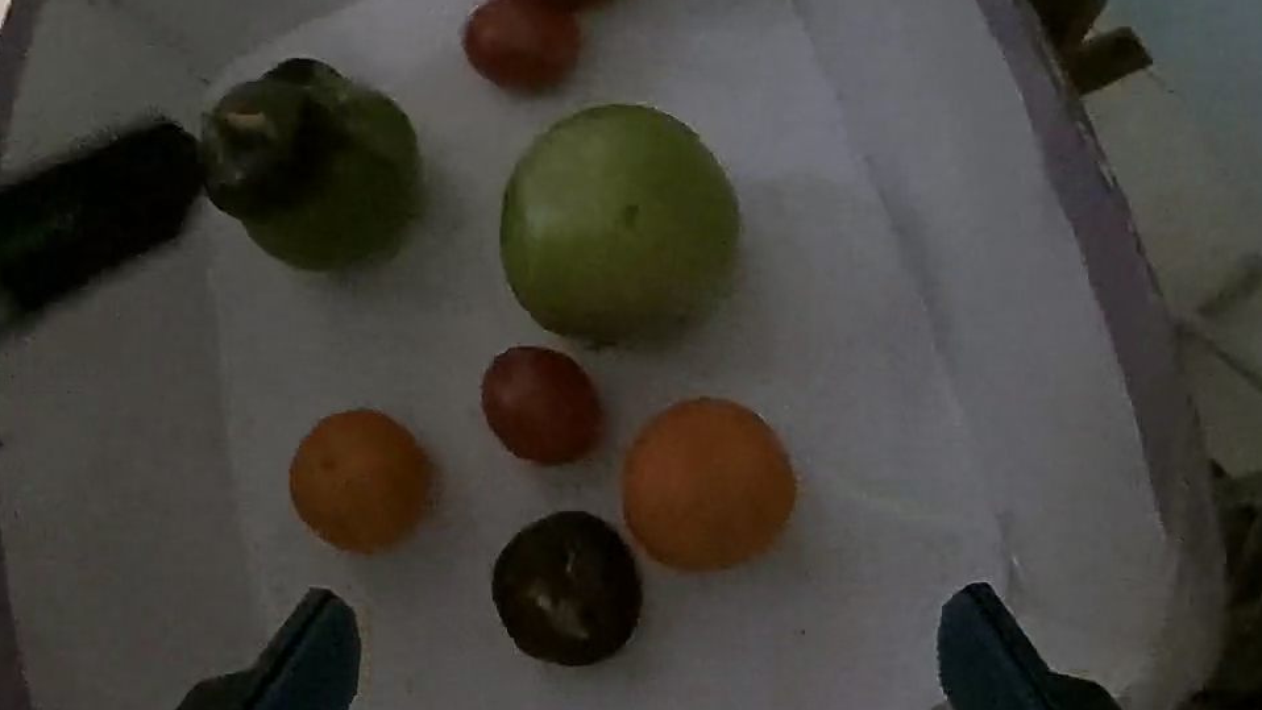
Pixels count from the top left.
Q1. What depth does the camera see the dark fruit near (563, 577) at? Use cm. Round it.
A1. 21

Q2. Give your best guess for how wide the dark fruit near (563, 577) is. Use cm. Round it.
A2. 4

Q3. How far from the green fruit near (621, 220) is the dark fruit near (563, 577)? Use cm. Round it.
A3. 9

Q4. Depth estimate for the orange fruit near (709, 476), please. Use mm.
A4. 199

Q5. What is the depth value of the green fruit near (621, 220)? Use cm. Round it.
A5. 20

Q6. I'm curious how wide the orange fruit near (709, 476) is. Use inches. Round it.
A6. 2

